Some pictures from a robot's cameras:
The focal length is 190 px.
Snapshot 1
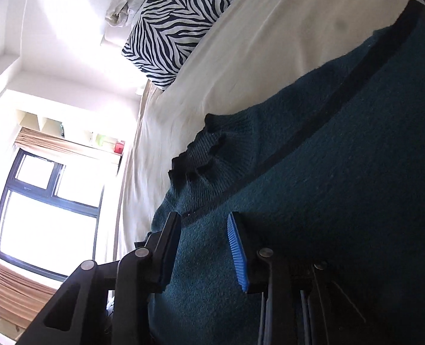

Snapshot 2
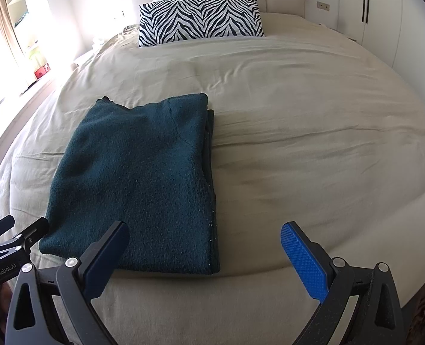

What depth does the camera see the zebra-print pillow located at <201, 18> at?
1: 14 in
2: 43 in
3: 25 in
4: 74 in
3: 25 in
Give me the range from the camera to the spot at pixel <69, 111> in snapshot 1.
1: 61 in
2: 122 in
1: 61 in
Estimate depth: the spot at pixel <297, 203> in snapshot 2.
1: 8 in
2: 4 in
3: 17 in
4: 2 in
1: 8 in
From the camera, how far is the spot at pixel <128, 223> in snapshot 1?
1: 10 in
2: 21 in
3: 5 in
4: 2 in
2: 21 in
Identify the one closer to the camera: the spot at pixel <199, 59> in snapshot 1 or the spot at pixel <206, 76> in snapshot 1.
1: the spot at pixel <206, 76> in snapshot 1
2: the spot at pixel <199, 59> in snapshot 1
1: the spot at pixel <206, 76> in snapshot 1
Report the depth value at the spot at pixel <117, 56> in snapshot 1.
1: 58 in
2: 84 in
1: 58 in
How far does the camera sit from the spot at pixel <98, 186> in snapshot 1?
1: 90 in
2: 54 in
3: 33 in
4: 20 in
1: 90 in
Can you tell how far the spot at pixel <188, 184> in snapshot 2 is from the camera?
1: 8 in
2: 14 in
1: 8 in
